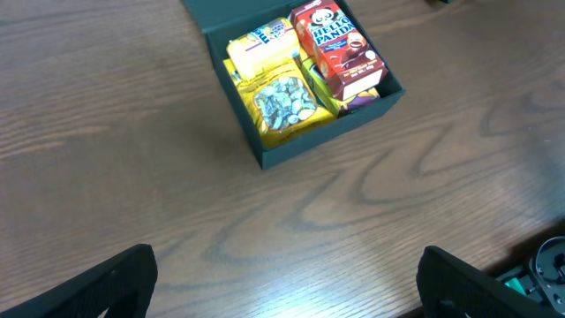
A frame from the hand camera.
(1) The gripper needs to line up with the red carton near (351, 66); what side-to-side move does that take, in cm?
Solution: right: 8.1 cm
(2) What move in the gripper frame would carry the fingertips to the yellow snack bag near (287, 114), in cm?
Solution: right: 0.3 cm, down: 4.4 cm and forward: 30.6 cm
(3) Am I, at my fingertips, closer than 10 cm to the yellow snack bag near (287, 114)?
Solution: no
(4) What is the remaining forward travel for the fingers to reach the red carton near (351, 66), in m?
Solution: 0.290 m
